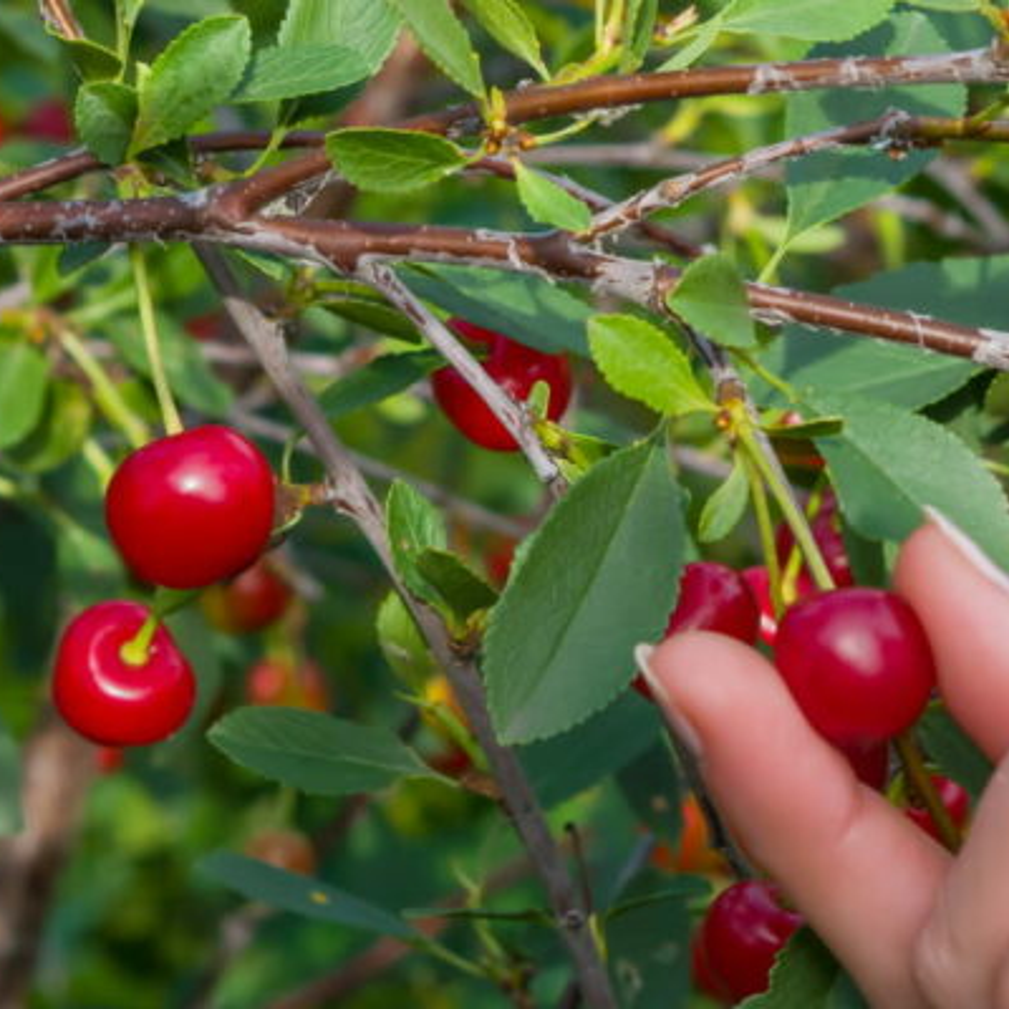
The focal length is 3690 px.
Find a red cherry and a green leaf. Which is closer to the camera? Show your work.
Red cherry: at (192, 508), depth ≈ 44.1 cm
Green leaf: at (586, 596), depth ≈ 39.6 cm
Comparison: 39.6 < 44.1
Closer: green leaf
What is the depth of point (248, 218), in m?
0.412
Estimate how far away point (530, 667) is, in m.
0.393
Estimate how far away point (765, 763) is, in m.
0.383
